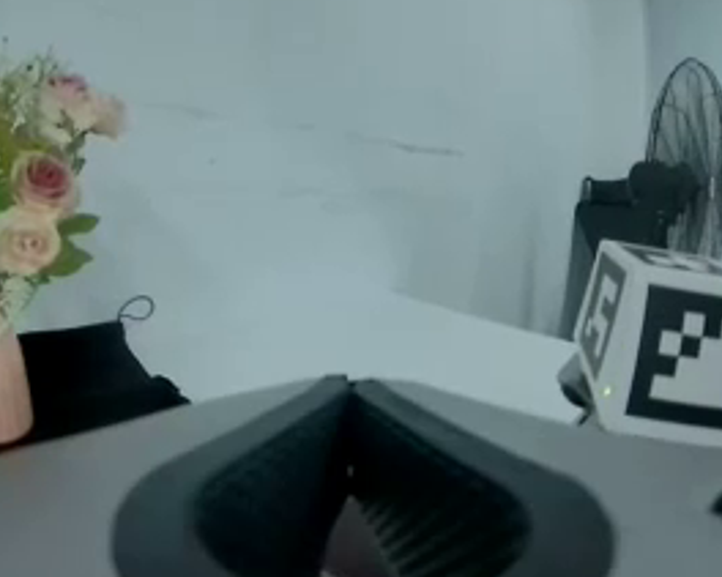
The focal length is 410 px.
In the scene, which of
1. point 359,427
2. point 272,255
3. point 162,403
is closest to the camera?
point 359,427

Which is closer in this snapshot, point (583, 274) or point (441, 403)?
point (441, 403)

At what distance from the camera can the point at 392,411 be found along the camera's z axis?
0.098 meters

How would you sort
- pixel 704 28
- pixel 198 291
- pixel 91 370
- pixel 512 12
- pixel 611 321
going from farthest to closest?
pixel 704 28, pixel 512 12, pixel 198 291, pixel 91 370, pixel 611 321

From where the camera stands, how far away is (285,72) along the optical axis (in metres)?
0.552

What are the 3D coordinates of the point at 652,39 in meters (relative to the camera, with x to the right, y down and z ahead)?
(1.628, -1.263, 1.691)

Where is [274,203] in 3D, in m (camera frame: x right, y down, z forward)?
(-0.132, -0.126, 0.610)

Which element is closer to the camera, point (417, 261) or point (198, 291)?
point (198, 291)

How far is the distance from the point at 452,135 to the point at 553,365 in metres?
0.592

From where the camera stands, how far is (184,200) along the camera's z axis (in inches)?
19.90

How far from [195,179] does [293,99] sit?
200mm

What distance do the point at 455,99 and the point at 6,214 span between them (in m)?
0.934

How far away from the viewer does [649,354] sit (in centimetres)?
14.2

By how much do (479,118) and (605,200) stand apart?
3.828 feet

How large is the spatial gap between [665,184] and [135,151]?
1.398 m

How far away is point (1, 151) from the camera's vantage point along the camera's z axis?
0.548 ft

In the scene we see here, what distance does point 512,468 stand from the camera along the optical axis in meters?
0.073

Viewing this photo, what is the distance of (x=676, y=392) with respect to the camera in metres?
0.138

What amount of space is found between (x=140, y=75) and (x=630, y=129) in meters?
2.355

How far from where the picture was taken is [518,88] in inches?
45.42

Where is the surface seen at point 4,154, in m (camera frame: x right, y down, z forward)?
(-0.189, -0.059, 0.169)

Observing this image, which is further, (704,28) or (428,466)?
(704,28)

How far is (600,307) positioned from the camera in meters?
0.181
